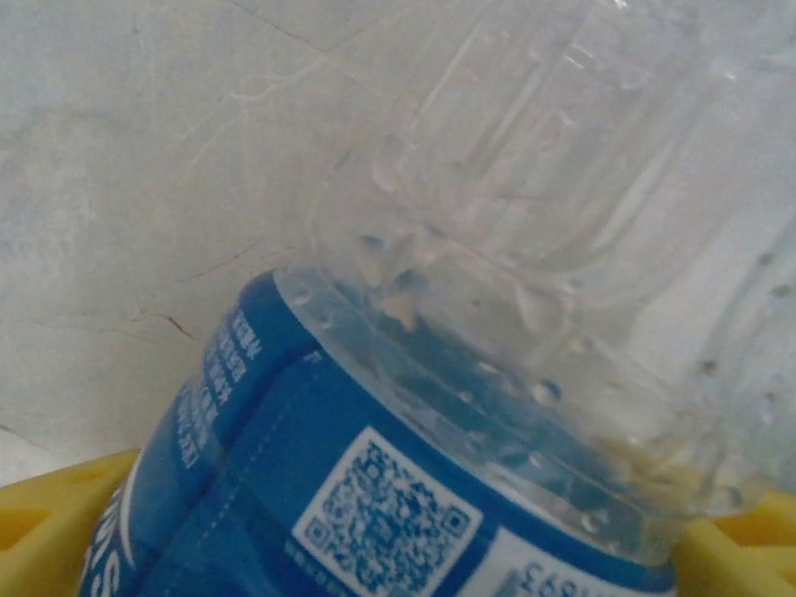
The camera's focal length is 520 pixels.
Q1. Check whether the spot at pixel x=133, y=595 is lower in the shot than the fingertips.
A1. yes

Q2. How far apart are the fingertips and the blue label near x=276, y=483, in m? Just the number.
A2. 0.04

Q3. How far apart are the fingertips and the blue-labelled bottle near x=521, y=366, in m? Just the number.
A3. 0.04

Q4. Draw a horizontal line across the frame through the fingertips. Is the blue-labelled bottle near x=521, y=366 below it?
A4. no

